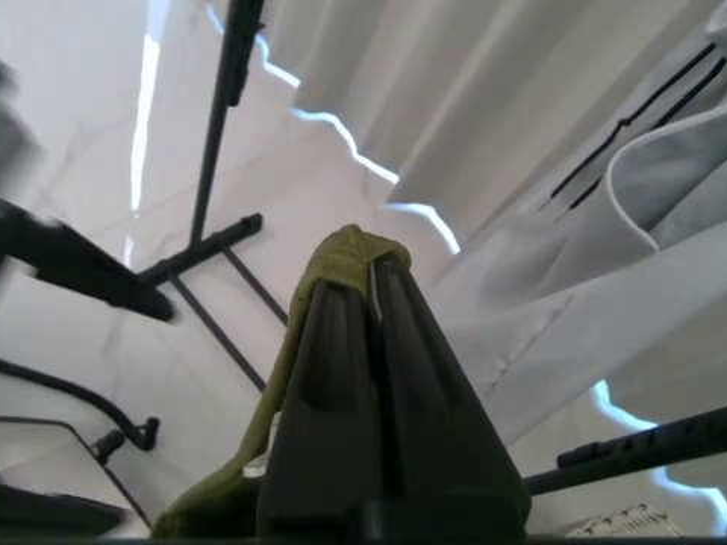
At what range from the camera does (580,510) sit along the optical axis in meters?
1.16

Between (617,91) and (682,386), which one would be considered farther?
(682,386)

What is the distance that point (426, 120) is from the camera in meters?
1.31

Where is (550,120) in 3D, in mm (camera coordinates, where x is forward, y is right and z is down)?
(1095, 402, -330)

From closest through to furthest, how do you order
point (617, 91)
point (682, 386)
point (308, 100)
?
point (617, 91), point (682, 386), point (308, 100)

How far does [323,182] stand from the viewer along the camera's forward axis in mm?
1373

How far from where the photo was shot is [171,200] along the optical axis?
1.15m

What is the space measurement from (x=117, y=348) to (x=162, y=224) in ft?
1.05

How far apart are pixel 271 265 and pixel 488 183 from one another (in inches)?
23.05

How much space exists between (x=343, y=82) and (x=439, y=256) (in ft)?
1.86

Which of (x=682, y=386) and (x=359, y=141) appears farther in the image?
(x=359, y=141)

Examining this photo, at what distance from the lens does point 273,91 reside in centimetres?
148.3

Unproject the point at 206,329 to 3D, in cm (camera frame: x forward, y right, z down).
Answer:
(101.5, -33.3, 12.1)

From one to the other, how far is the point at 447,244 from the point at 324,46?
644 mm

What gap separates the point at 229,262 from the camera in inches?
43.99

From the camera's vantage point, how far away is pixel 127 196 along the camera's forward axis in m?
1.11

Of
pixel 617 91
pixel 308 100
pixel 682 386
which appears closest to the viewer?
pixel 617 91

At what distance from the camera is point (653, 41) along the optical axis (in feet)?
2.98

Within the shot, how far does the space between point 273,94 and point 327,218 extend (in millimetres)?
469

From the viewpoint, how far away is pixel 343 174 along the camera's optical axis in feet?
4.65

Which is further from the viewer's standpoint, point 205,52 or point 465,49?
point 205,52

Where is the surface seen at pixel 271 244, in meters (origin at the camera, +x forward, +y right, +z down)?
(1.198, -0.227, -0.069)

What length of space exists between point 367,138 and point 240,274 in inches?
23.43
